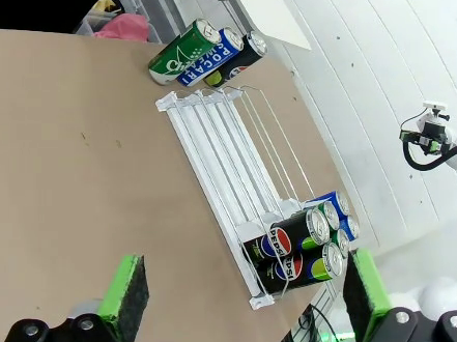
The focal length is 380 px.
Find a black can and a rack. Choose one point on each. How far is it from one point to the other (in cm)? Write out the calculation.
Black can: at (254, 51), depth ≈ 68.9 cm
Rack: at (245, 178), depth ≈ 69.7 cm
Gap across the image ≈ 24.1 cm
Depth gap = 69.7 - 68.9 = 0.8 cm
Distance = √(gap across the image² + depth gap²) = √(24.1² + 0.8²) = 24.1 cm
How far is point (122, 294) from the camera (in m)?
0.115
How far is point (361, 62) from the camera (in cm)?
180.6
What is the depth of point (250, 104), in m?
0.861
